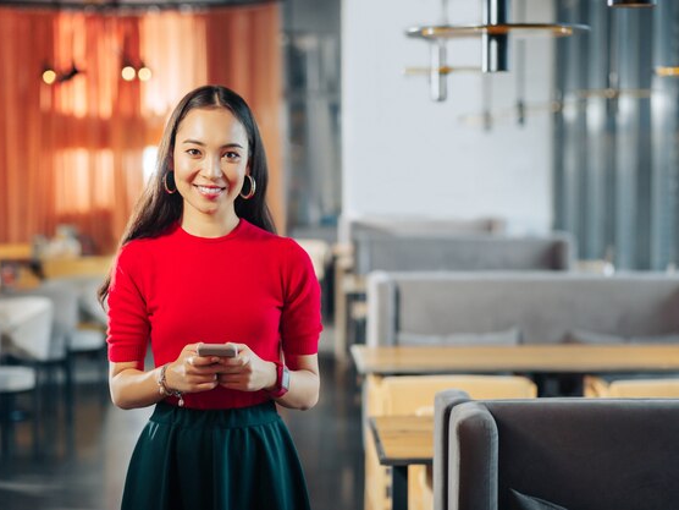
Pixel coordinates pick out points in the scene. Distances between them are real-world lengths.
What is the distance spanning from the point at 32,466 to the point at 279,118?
24.9 ft

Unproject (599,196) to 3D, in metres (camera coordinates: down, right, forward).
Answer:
(-0.54, 2.41, 10.52)

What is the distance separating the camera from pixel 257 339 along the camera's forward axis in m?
2.26

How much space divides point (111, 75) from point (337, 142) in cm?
271

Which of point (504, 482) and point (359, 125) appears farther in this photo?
point (359, 125)

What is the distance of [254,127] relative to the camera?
2348 millimetres

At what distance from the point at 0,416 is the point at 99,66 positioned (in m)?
6.67

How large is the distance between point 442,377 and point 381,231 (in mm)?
6664

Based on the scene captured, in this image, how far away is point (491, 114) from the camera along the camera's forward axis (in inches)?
436

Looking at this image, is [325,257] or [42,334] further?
[325,257]

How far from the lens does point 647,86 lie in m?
8.77

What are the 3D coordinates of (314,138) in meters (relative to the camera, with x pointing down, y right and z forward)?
(-1.36, -0.29, 13.32)

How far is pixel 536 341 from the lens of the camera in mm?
6605

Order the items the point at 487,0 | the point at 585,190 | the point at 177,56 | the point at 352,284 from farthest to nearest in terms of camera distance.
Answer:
the point at 177,56 → the point at 585,190 → the point at 352,284 → the point at 487,0

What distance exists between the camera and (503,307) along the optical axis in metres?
6.58

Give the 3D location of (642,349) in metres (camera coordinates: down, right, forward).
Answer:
(0.46, 1.47, 5.52)

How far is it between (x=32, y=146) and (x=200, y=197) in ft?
36.2

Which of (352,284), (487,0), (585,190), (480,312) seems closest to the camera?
(487,0)

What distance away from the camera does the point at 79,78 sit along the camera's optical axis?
12.9 meters

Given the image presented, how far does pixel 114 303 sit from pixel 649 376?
4664mm

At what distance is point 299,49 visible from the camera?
43.2ft

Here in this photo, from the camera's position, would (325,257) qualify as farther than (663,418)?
Yes

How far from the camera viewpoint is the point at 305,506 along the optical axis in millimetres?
2355
